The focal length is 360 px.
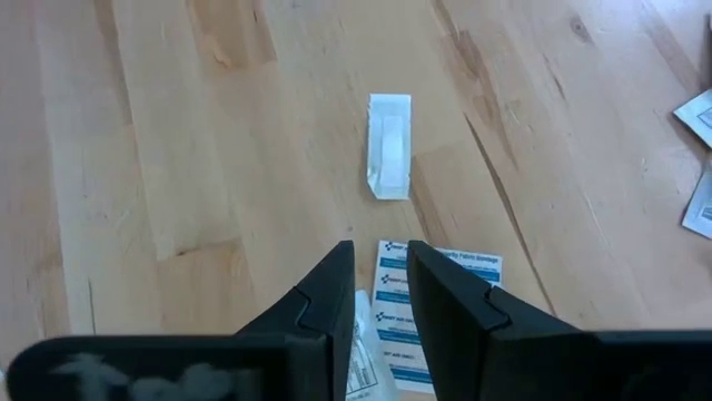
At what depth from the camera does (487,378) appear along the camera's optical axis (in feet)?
0.198

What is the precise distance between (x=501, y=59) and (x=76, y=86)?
0.241 meters

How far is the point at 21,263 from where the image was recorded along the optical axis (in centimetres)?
18.0

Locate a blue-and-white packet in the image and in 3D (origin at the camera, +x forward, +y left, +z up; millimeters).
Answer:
[396,316], at (169, -20, -54)

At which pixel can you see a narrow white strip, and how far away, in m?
(388,145), 0.188 m

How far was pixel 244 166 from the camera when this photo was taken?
0.624 ft

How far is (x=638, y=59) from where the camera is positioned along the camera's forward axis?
0.655 ft

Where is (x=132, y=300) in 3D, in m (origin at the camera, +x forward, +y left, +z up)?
(0.174, 0.107, -0.048)

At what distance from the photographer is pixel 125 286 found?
0.577 feet

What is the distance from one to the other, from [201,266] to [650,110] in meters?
0.246

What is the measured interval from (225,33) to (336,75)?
7.2cm

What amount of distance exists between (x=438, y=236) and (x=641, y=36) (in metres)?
0.166

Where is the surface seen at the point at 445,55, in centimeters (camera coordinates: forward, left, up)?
(20.4, -5.1, 8.1)

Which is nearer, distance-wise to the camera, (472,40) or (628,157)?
(628,157)

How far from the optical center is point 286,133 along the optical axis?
0.194m

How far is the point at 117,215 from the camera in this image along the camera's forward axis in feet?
0.607

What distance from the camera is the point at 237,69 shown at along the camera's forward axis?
0.673ft

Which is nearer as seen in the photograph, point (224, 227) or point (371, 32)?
point (224, 227)

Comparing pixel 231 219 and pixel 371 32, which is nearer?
pixel 231 219
